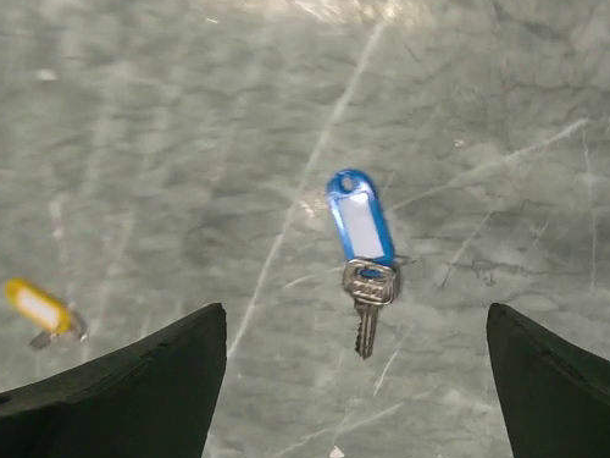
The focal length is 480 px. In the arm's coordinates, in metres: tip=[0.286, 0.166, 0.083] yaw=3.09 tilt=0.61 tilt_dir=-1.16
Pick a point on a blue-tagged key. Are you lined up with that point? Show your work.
Blue-tagged key: pixel (356, 210)
Going straight down, the gripper lands at: (409, 248)
Gap right in the image ≈ -0.024 m
Gap up in the image ≈ 0.016 m
Image right, in the arm's axes = (cos(yaw), sin(yaw)) = (cos(3.09), sin(3.09)) = (-0.999, 0.052)
Image up, in the arm's axes = (-sin(yaw), cos(yaw)) = (-0.052, -0.999)
Move = gap right * image right + gap up * image up = -0.024 * (-0.999, 0.052) + 0.016 * (-0.052, -0.999) = (0.023, -0.017) m
Goal = tip + move = (0.286, 0.166) + (0.023, -0.017) = (0.309, 0.149) m
Distance to move = sqrt(0.023^2 + (-0.017)^2) = 0.029 m
Lined up (within 0.02 m)? 0.029 >= 0.02, so no
